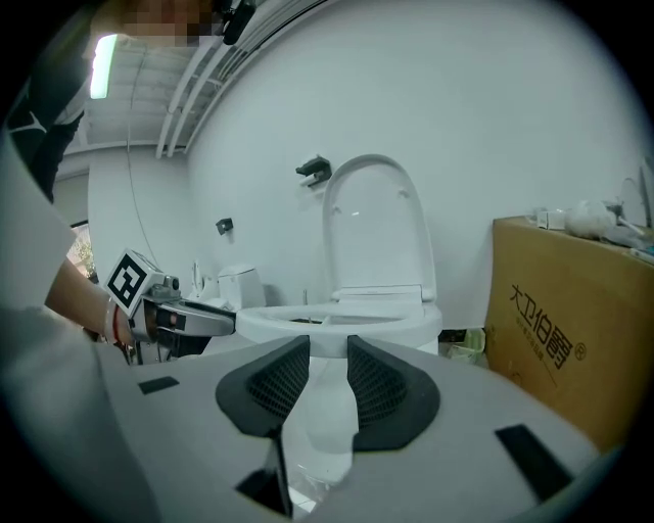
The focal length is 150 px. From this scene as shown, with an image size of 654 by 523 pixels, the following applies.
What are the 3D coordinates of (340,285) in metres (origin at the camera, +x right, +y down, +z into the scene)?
(0.054, 0.101, 0.621)

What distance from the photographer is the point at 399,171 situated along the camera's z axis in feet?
1.500

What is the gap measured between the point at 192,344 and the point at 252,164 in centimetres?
129.8

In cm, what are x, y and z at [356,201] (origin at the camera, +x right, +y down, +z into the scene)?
(10.9, -22.5, 56.2)

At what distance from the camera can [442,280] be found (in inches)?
25.72

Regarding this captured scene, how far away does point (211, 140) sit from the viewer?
1250mm

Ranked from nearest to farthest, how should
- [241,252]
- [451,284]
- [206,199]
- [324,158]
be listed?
1. [451,284]
2. [324,158]
3. [241,252]
4. [206,199]

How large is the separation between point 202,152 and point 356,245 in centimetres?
227.2

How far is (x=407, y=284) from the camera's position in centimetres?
49.0

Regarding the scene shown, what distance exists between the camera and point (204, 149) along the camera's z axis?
53.26 inches

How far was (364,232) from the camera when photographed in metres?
0.558

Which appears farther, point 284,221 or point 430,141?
point 284,221

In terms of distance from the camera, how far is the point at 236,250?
1430mm

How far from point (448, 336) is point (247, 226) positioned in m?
1.648

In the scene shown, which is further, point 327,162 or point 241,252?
point 241,252

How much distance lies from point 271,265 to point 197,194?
5.483 ft

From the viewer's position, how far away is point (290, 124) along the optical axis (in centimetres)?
79.3

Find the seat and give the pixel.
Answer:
[336, 319]
